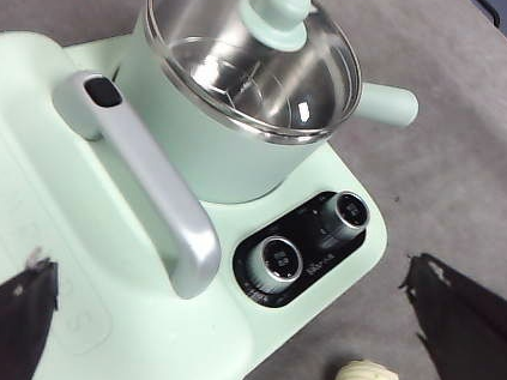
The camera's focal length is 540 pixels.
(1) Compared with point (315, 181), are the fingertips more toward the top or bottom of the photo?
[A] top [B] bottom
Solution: B
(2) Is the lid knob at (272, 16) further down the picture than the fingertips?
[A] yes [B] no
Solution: B
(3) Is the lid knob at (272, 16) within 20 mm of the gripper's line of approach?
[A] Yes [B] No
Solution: B
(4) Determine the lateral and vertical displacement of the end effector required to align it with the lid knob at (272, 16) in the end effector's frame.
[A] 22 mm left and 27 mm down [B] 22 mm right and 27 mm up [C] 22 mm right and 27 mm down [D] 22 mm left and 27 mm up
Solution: B
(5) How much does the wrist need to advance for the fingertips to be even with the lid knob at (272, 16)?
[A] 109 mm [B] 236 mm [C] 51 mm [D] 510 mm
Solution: B
